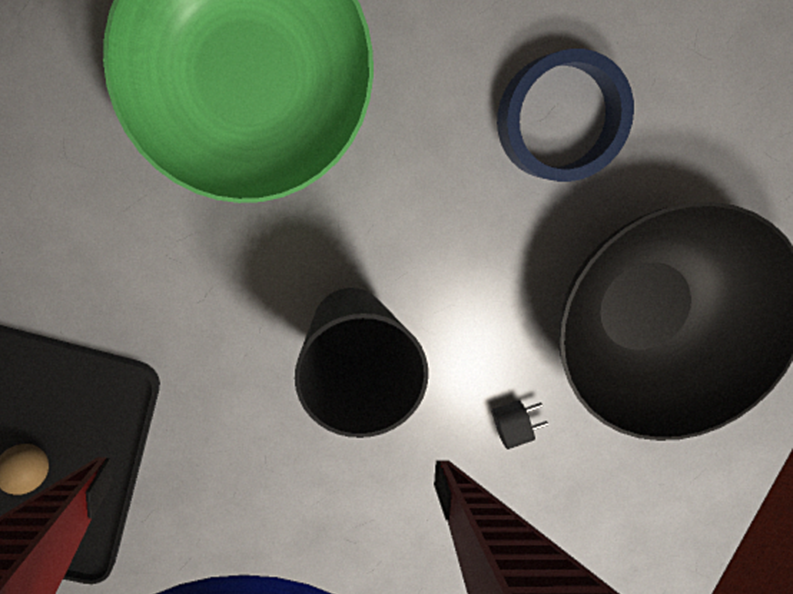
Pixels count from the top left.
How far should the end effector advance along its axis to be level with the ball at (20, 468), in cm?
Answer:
26.2 cm
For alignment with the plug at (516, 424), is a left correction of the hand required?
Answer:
No
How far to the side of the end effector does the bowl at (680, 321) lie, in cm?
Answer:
Right by 32.3 cm
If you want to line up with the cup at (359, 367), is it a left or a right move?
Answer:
Right
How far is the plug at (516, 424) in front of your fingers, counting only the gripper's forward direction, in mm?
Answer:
283 mm
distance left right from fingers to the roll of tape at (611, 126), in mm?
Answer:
Right by 238 mm
